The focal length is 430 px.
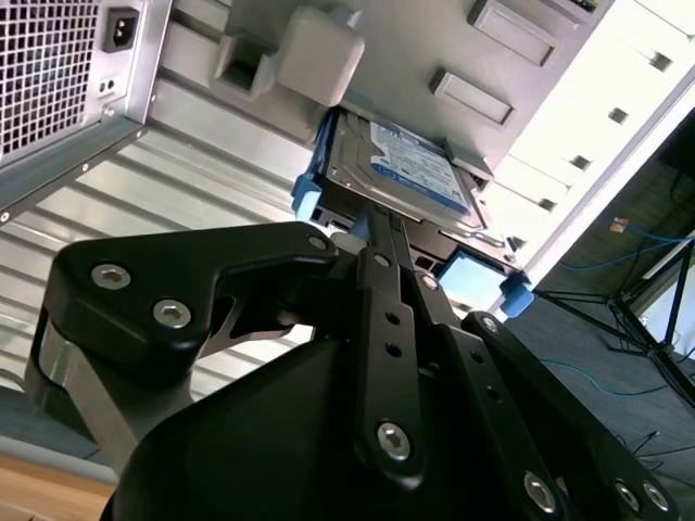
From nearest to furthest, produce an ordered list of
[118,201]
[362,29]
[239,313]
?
[239,313]
[362,29]
[118,201]

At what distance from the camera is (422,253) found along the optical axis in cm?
19.6

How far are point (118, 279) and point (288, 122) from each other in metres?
0.263

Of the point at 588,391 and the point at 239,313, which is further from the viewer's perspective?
the point at 588,391

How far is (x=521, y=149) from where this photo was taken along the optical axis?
32.4 cm

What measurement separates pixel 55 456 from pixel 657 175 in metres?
1.577

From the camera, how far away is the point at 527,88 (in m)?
0.292

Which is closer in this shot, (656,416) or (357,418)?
(357,418)

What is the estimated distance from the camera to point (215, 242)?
0.097 m

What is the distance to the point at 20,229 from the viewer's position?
1.241ft

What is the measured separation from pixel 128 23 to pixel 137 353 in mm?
266

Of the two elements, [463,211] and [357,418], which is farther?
[463,211]

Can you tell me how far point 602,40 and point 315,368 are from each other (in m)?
0.314

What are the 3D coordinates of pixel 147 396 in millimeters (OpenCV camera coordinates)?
(-33, 23, 71)

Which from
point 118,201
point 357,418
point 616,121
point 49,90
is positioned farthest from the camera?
point 118,201

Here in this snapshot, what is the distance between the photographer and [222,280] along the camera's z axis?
0.294 feet

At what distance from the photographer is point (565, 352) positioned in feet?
4.959

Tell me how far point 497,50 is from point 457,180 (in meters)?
0.097

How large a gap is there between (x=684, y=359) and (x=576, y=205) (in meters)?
1.233

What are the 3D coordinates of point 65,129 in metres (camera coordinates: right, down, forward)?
(-0.161, -0.074, 0.244)

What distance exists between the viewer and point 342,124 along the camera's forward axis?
246 millimetres

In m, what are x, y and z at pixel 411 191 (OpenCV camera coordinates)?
(0.031, -0.032, 0.206)

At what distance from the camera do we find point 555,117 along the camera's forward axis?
311mm
